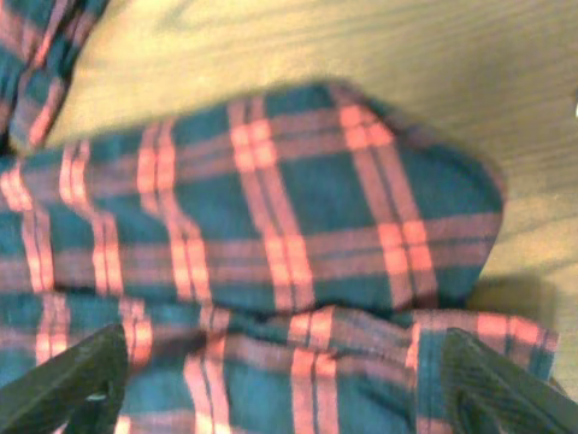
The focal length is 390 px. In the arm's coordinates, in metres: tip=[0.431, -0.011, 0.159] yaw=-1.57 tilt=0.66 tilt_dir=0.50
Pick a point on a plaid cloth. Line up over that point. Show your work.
Plaid cloth: at (266, 228)
Where the gripper would land: (371, 305)
Offset right in the image ≈ -0.066 m
Offset up in the image ≈ 0.048 m
Image right, in the arm's axes = (cos(yaw), sin(yaw)) = (cos(-1.57), sin(-1.57)) = (0.001, -1.000)
Image up, in the arm's axes = (-sin(yaw), cos(yaw)) = (1.000, 0.001)
Move = offset right × image right + offset up × image up = -0.066 × (0.001, -1.000) + 0.048 × (1.000, 0.001) = (0.048, 0.066) m
Goal = tip + move = (0.431, -0.011) + (0.048, 0.066) = (0.479, 0.055) m
Length of the move = √(0.048² + 0.066²) = 0.082 m
Lined up to begin with (within 0.02 m)? 0.082 ≥ 0.02, so no
